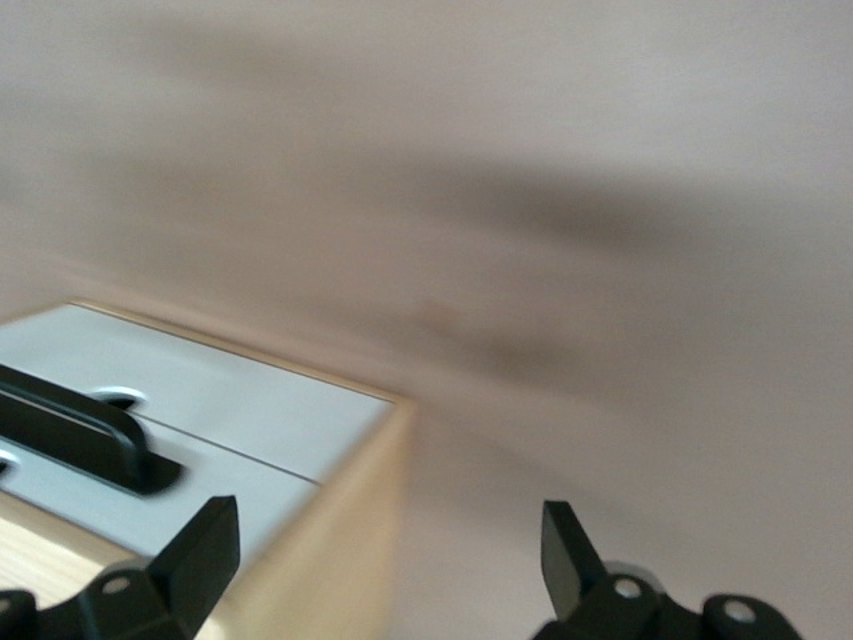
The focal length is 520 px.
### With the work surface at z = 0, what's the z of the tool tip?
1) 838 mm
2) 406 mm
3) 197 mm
3)

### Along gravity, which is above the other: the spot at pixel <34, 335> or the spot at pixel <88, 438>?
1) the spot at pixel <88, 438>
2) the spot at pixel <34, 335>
1)

